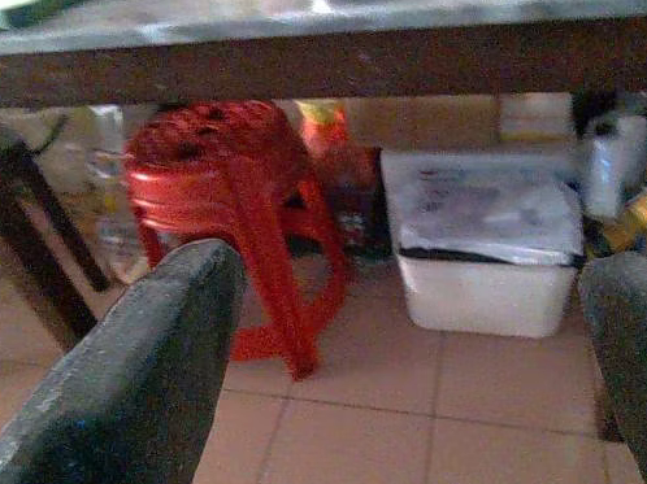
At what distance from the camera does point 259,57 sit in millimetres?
545

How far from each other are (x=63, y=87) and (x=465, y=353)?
80.2 centimetres

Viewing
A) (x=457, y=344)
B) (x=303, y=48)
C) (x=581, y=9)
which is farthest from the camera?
(x=457, y=344)

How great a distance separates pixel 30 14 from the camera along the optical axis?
0.606 metres

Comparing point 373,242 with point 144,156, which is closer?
point 144,156

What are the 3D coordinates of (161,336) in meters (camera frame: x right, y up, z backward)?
(-0.021, -0.012, -0.069)

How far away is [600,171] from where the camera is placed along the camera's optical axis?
902 mm

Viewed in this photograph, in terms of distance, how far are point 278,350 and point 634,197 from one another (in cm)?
69.6

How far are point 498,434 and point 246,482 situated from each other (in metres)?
0.438

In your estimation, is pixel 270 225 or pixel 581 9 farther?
pixel 270 225

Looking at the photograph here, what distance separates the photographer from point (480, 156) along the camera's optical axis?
1.017m

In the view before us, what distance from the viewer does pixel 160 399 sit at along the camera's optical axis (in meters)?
0.067

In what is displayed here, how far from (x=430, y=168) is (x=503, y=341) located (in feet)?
1.226

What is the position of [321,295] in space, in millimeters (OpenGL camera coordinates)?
(-3, -101, -1003)

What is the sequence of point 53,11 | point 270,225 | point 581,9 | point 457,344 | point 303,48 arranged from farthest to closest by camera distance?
point 457,344
point 270,225
point 53,11
point 303,48
point 581,9

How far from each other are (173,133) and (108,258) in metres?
0.480

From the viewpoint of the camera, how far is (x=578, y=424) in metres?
0.861

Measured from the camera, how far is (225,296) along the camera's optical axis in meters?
0.092

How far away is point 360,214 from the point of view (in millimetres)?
1198

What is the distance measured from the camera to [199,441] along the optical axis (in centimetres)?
8.0

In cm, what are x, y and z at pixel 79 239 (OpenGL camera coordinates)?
(-55.3, 0.6, -122.5)

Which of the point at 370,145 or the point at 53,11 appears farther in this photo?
the point at 370,145

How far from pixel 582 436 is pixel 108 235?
3.434ft
